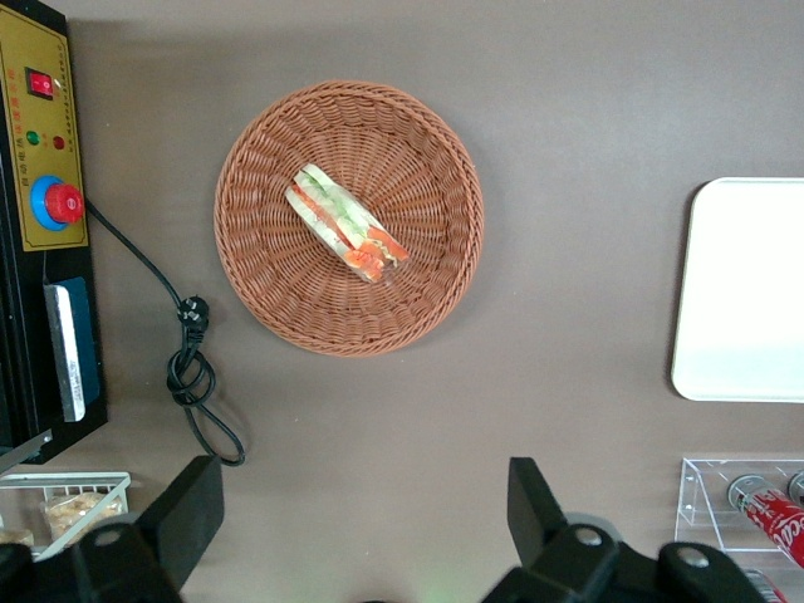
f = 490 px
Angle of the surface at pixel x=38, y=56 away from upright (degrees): 4°
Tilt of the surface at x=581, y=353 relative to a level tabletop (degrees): 0°
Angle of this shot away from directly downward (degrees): 10°
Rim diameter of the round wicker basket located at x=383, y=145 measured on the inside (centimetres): 27 cm
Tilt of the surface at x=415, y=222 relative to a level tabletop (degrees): 4°
